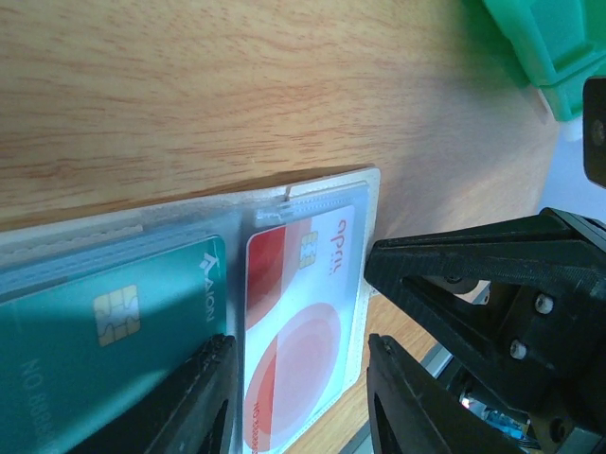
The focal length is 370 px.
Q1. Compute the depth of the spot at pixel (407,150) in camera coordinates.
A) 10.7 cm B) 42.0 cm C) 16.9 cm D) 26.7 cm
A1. C

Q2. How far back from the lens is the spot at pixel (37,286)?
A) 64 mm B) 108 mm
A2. A

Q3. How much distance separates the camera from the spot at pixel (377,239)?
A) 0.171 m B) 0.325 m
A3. A

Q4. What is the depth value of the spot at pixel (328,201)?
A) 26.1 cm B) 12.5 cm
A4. B

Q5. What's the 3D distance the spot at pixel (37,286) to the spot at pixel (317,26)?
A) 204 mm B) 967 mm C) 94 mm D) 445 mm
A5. C

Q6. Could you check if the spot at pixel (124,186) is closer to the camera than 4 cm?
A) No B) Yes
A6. A

